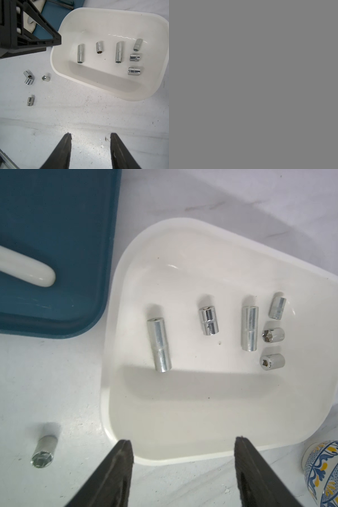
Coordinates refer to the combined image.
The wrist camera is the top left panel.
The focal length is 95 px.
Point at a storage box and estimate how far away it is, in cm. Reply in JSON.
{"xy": [98, 78], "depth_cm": 26.1}
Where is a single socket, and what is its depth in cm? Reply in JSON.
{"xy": [45, 78], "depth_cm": 29.7}
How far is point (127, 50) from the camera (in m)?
0.25
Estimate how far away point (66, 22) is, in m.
0.24
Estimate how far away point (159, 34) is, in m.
0.21
